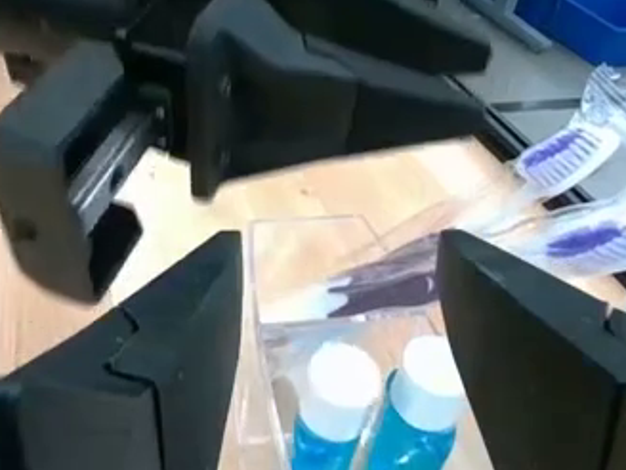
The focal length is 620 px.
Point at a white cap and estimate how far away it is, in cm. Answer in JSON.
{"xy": [342, 371], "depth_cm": 18.8}
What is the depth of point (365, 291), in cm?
22.3
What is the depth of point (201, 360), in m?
0.074
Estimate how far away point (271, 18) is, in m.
0.159
